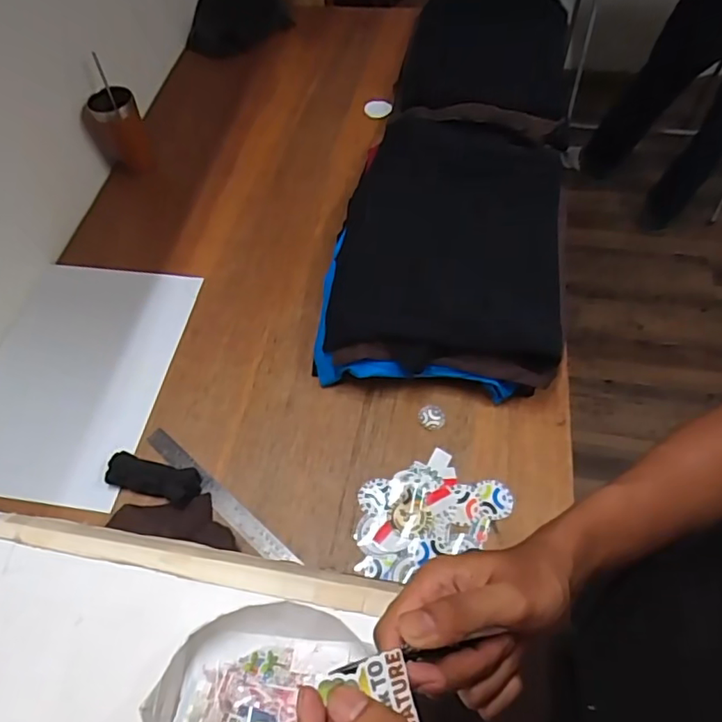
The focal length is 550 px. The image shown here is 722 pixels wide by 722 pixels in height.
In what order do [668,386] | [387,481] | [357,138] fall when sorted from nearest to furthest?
[387,481] → [357,138] → [668,386]

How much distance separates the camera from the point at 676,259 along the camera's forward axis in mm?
1952

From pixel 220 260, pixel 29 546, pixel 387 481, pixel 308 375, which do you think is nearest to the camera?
pixel 29 546

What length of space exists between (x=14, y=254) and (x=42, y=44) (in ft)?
1.167

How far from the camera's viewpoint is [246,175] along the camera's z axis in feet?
3.521

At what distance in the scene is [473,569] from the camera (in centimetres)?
31.1

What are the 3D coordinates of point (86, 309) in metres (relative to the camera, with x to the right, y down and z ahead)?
(-0.478, -0.089, 0.961)

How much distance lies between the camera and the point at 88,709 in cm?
48.2

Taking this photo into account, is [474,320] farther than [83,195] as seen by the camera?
No

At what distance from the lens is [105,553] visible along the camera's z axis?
55.2cm

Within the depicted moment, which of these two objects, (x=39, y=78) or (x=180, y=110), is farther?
(x=180, y=110)

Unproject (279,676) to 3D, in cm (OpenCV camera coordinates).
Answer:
(-7.1, 27.6, 48.3)

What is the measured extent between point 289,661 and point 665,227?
2.111 meters

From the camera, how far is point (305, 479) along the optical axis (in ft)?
2.482

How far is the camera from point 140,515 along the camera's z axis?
27.98 inches

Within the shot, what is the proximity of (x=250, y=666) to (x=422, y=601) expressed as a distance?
268mm

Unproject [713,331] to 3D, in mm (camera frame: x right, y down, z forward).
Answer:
(1142, -96, 1787)

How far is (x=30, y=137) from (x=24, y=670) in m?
0.849

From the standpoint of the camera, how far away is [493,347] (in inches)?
30.24

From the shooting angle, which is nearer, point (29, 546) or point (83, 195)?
point (29, 546)

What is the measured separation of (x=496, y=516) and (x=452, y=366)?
8.28 inches

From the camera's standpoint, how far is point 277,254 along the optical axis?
3.178ft

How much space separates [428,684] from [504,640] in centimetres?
5.7
